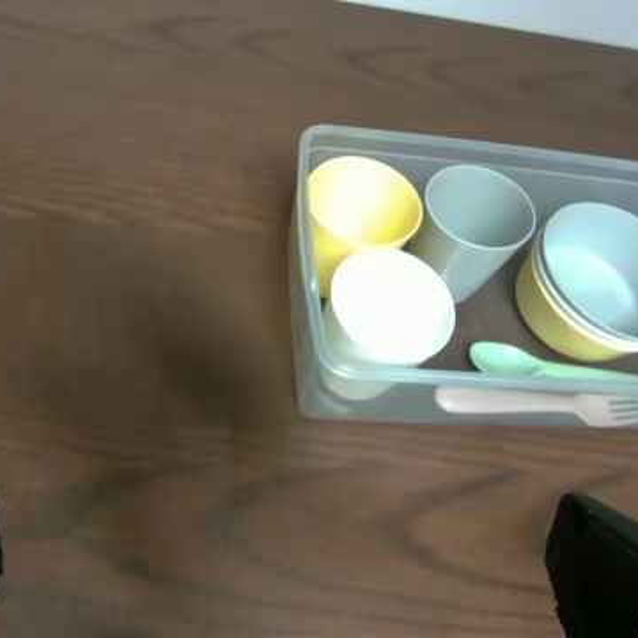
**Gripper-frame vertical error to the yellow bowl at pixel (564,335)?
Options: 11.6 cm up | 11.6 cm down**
11.6 cm down

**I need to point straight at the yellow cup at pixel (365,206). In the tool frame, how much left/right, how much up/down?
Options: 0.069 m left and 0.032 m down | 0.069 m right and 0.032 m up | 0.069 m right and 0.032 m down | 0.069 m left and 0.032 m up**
0.069 m right and 0.032 m down

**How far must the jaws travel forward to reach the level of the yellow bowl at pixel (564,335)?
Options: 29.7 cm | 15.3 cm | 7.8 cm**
29.7 cm

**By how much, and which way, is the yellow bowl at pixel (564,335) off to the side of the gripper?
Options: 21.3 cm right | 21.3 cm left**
21.3 cm right

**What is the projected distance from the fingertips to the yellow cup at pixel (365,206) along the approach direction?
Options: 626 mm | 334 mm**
334 mm

